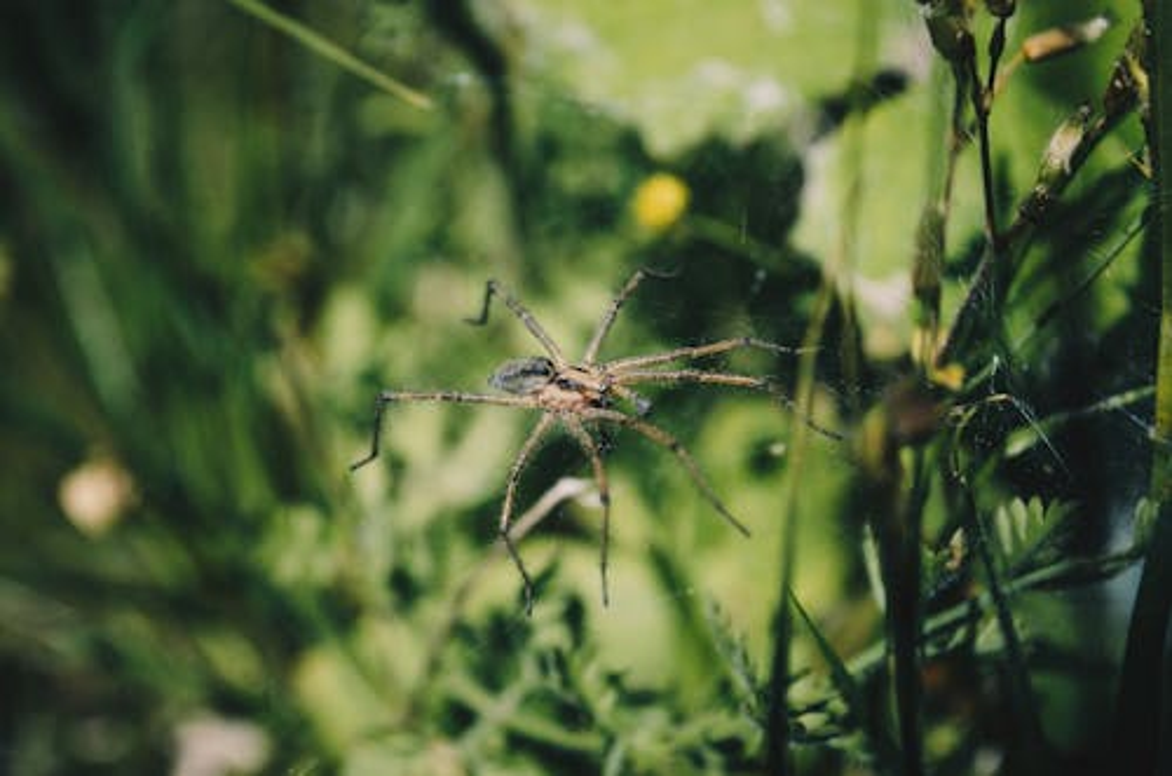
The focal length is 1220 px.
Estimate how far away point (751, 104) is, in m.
0.135
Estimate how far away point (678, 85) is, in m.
0.139
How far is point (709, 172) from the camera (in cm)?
13.3
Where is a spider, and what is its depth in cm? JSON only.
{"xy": [589, 404], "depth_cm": 10.5}
